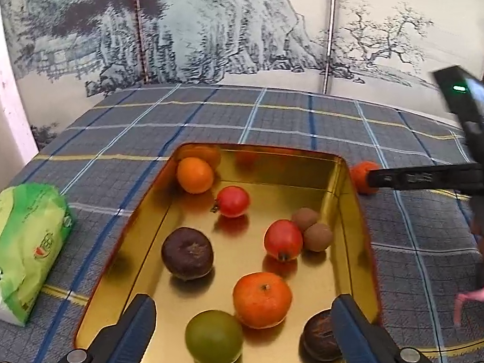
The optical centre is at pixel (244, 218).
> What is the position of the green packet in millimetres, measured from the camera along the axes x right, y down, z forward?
(-198, 23, 178)
